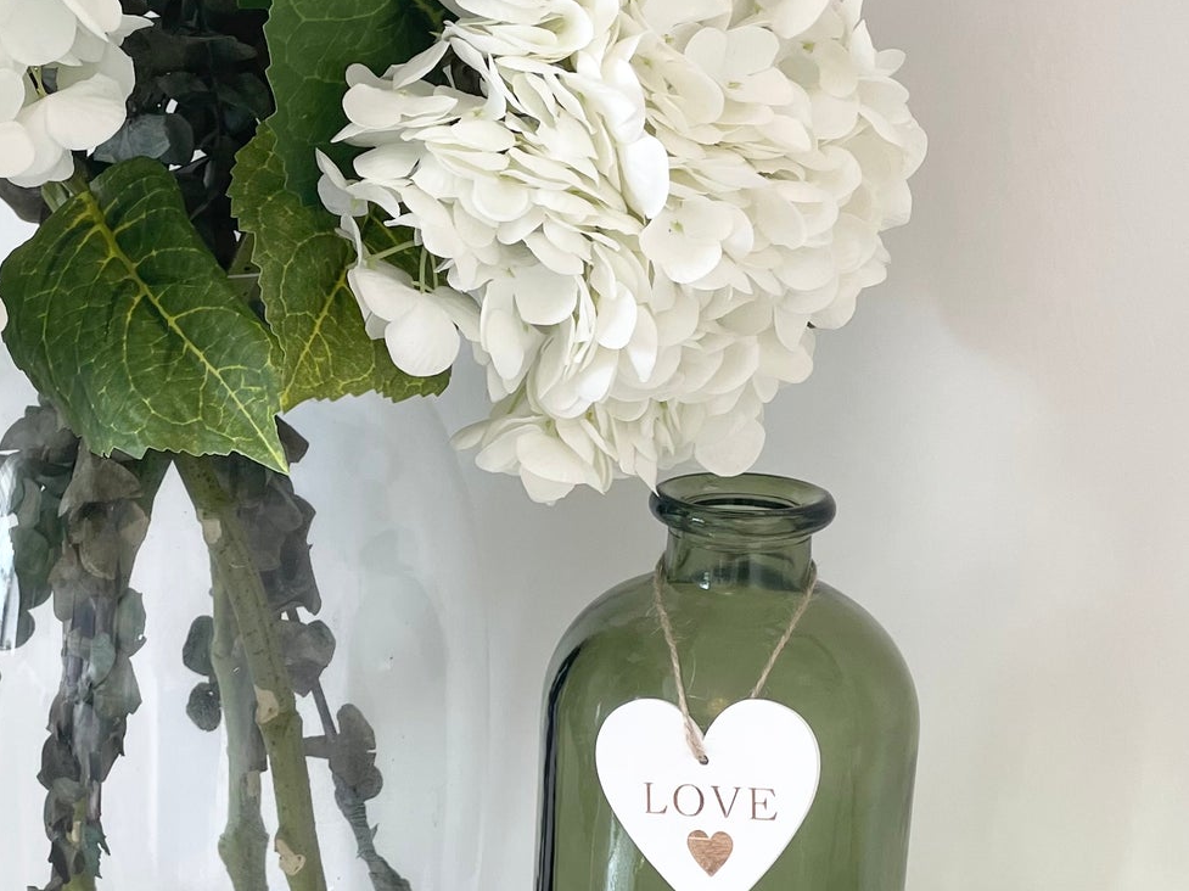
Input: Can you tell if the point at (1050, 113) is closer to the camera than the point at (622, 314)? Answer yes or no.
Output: No.
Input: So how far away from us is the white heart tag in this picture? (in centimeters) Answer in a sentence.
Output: From the lens, the white heart tag is about 76.9 cm away.
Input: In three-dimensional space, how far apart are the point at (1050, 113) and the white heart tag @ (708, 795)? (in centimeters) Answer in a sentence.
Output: The distance separating the point at (1050, 113) and the white heart tag @ (708, 795) is roughly 21.7 cm.
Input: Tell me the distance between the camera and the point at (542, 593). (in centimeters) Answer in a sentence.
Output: Along the camera's viewing axis, the point at (542, 593) is 93.1 cm out.
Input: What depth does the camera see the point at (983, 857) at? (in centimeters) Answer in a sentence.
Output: In camera coordinates, the point at (983, 857) has a depth of 85.9 cm.
